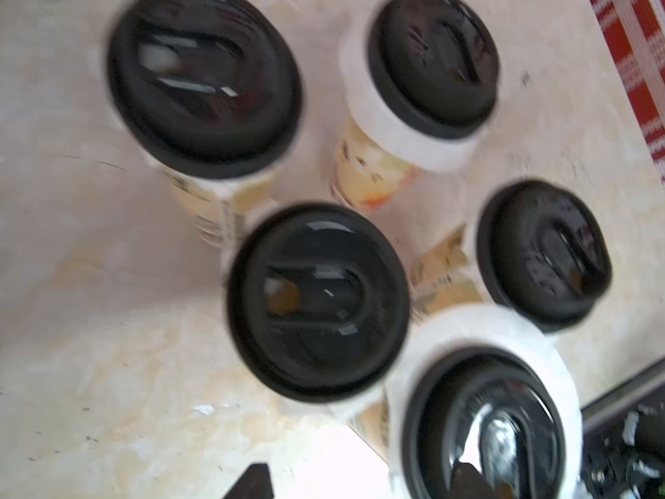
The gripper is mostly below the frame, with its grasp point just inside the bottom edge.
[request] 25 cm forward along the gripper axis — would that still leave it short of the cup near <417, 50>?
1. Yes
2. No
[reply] 2.
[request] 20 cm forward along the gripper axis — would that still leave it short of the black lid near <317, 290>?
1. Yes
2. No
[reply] 2.
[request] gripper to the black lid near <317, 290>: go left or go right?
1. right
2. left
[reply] 2.
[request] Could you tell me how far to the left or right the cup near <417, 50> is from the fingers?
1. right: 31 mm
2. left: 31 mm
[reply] 1.
